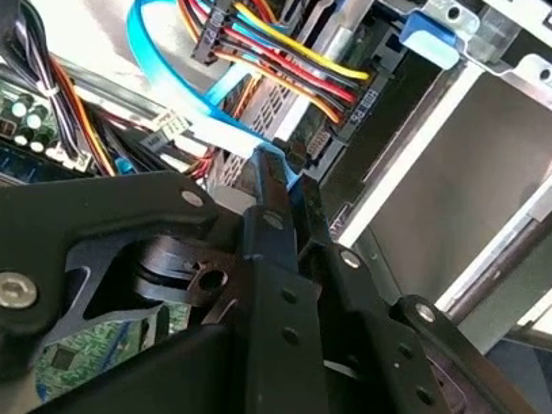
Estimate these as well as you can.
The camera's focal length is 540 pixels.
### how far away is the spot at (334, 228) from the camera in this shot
~19.3 centimeters

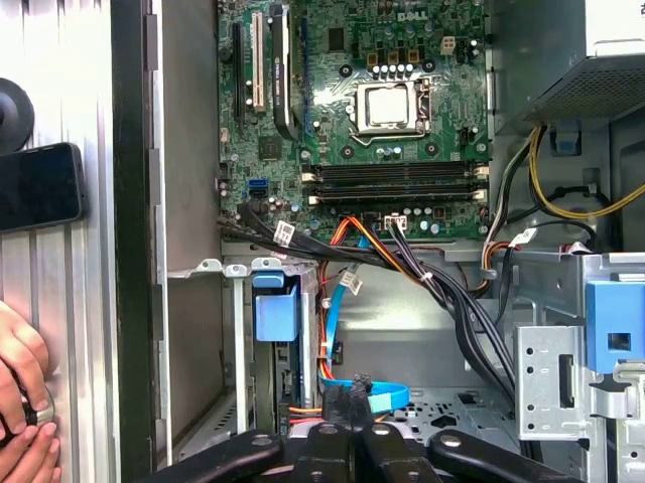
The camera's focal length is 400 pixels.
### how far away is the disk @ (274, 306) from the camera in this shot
~22.9 centimeters

